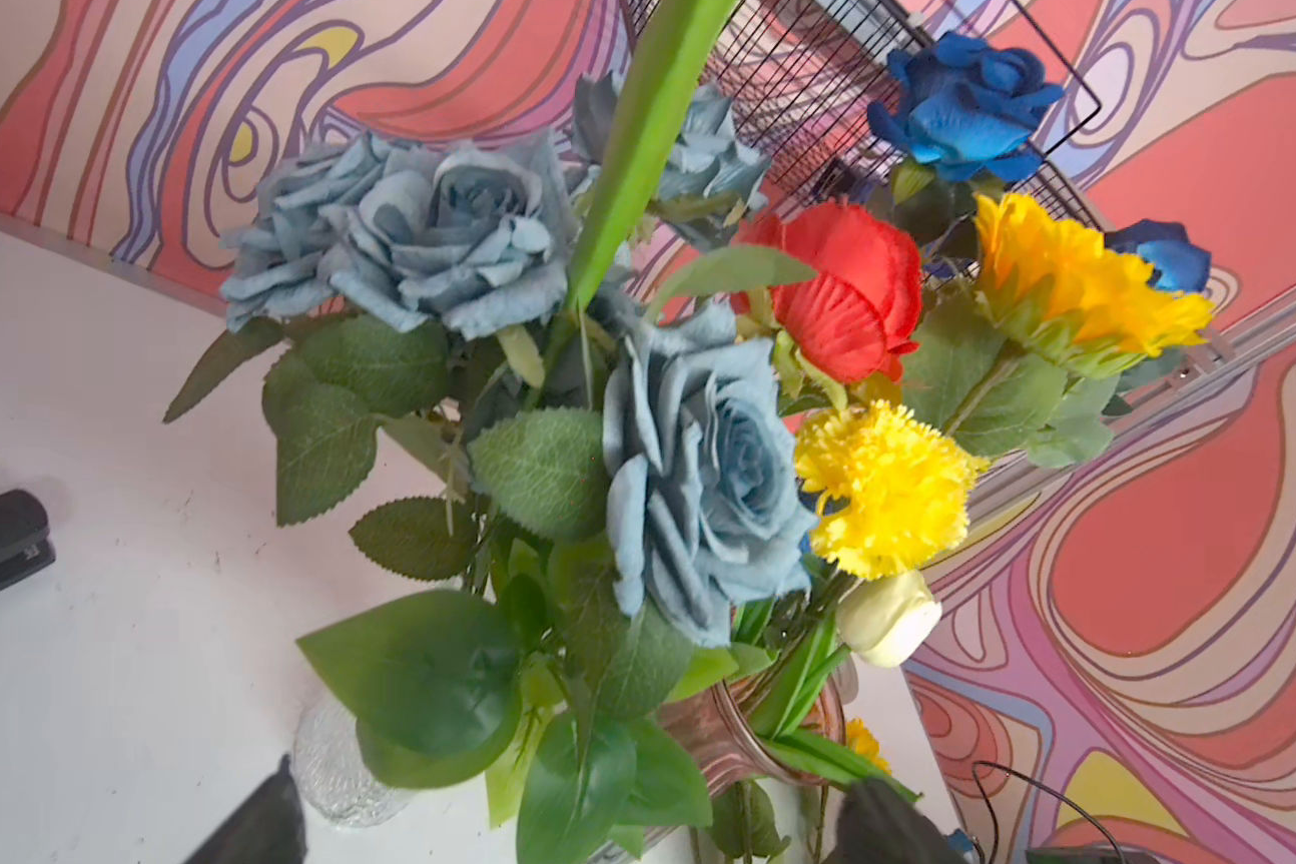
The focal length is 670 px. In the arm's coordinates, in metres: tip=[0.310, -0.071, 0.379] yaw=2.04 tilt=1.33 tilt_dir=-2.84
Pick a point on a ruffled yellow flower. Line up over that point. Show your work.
Ruffled yellow flower: pixel (1074, 301)
Spot straight below the gripper: below the picture
Offset right in the picture ≈ 0.156 m
Offset up in the picture ≈ 0.159 m
Picture right, in the arm's axes = (cos(yaw), sin(yaw)) = (cos(2.04), sin(2.04)) = (-0.452, 0.892)
Picture up, in the arm's axes = (-sin(yaw), cos(yaw)) = (-0.892, -0.452)
Move = offset right × picture right + offset up × picture up = 0.156 × (-0.452, 0.892) + 0.159 × (-0.892, -0.452) = (-0.212, 0.067) m
New position = tip + move = (0.310, -0.071) + (-0.212, 0.067) = (0.098, -0.004) m
Length of the move = √((-0.212)² + 0.067²) = 0.222 m
Lined up to begin with (within 0.02 m)? 0.222 ≥ 0.02, so no
